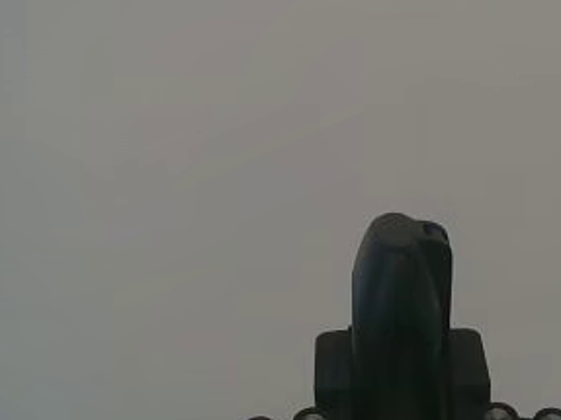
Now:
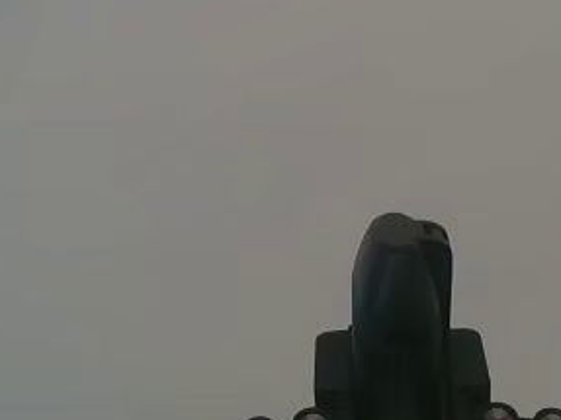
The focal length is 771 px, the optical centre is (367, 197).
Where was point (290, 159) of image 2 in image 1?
[350, 175]
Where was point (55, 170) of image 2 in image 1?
[123, 186]
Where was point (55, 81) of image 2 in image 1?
[124, 100]
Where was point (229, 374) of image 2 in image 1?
[288, 384]
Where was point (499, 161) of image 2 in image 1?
[557, 176]
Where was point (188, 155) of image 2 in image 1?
[251, 171]
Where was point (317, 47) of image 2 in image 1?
[377, 67]
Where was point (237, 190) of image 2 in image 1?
[298, 205]
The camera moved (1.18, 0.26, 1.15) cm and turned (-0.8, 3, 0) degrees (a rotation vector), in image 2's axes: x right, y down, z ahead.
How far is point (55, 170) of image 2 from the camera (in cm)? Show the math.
In image 1: (123, 186)
Lens distortion: small
With the camera's turn undone = (123, 186) rotated by (0.8, -3, 0) degrees = (78, 175)
Disparity in x = 78 - 55 = 23 px
Pixels from centre = 78 - 367 = -289 px
Depth = (focal length · move right - pixels from centre · move ahead) / disparity = (771 · 1.18 - (-289) · 1.15) / 23 = (909.78 - (-332.35)) / 23 = 1242.13 / 23 = 54.0 cm
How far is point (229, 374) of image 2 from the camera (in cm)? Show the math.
In image 1: (288, 384)
Lens distortion: small
With the camera's turn undone = (288, 384) rotated by (0.8, -3, 0) degrees = (247, 374)
Disparity in x = 247 - 229 = 18 px
Pixels from centre = 247 - 367 = -120 px
Depth = (focal length · move right - pixels from centre · move ahead) / disparity = (771 · 1.18 - (-120) · 1.15) / 18 = (909.78 - (-138)) / 18 = 1047.78 / 18 = 58.2 cm
